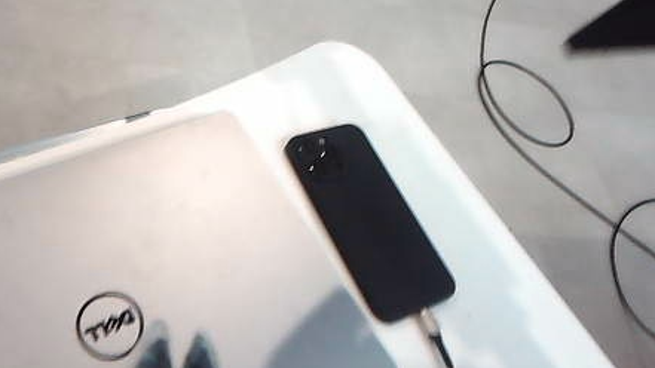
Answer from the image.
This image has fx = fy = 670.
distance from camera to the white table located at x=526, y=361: 51.6cm
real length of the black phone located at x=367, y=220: 16.2cm
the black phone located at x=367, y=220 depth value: 53.0cm
